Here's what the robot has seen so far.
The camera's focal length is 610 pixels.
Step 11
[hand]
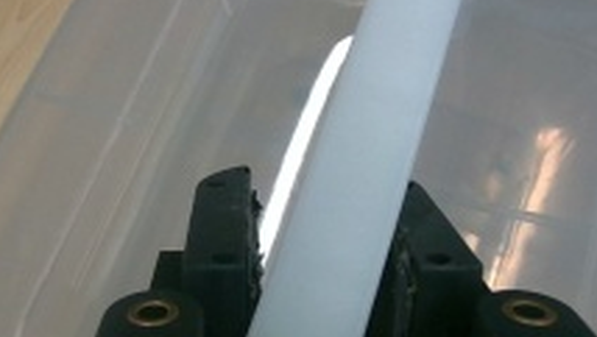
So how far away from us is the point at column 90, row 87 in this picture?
352 mm
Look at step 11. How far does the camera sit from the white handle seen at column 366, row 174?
93 mm
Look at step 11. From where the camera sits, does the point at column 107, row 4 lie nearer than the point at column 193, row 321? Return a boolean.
false
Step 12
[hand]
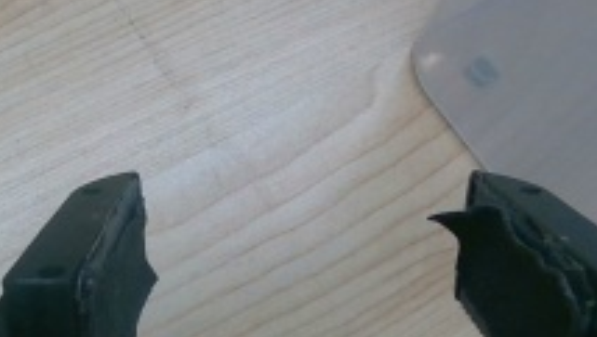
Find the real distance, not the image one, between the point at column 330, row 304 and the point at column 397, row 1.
129 mm
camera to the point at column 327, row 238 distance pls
204 mm
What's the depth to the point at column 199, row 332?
182 mm
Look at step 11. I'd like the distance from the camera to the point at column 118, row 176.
331 mm
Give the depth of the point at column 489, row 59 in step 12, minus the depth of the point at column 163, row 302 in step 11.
126 mm
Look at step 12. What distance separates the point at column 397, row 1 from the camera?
254 mm
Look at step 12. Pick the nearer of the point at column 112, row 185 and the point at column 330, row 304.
the point at column 112, row 185
